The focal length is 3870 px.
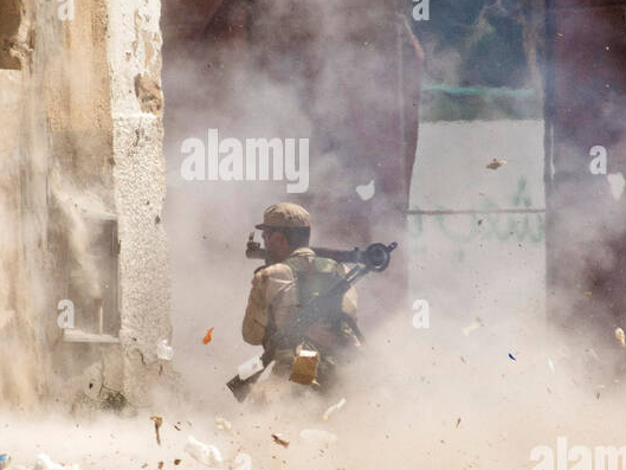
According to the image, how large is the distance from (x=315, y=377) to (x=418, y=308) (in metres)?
5.18

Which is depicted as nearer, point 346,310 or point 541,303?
point 346,310

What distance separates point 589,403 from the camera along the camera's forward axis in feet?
75.4

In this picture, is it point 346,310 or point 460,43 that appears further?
point 460,43

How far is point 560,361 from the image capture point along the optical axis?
78.2 feet

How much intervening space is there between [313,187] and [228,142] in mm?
599

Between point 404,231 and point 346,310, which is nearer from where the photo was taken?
point 346,310

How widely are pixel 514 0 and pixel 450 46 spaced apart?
49 cm

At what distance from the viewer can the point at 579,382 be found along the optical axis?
23.8 m

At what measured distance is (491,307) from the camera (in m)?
23.9

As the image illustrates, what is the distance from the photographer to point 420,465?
18877 millimetres

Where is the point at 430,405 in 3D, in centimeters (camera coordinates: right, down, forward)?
(66, 96, 2174)

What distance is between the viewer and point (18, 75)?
66.7 feet

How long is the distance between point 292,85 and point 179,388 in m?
2.16

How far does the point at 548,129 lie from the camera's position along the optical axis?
2382 centimetres

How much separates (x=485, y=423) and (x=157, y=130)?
334 centimetres

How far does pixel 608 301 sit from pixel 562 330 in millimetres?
337

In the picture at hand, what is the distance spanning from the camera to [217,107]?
24084 mm

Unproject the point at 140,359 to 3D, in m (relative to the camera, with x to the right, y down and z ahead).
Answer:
(-0.99, 0.71, 22.21)

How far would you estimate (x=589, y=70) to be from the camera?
78.0 ft

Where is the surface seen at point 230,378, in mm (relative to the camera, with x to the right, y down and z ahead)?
(-506, 874, 23608)
